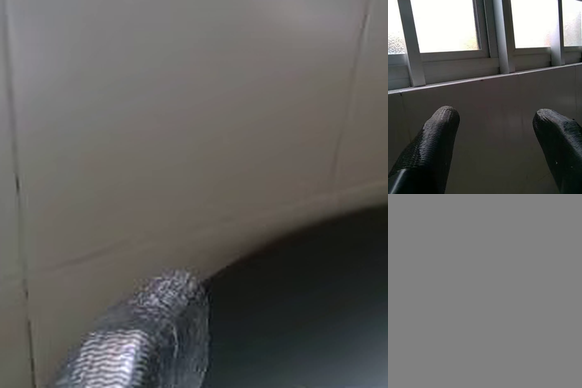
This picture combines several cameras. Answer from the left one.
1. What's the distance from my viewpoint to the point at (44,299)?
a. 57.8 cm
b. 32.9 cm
b
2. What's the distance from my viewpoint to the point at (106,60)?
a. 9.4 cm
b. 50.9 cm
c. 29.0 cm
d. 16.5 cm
c
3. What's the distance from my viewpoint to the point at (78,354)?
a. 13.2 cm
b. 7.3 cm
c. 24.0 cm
b
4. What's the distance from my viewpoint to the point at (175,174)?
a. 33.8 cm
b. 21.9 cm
a
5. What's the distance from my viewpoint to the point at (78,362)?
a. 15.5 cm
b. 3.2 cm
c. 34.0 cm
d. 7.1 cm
d
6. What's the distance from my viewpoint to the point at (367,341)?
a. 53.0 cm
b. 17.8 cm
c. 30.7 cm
c
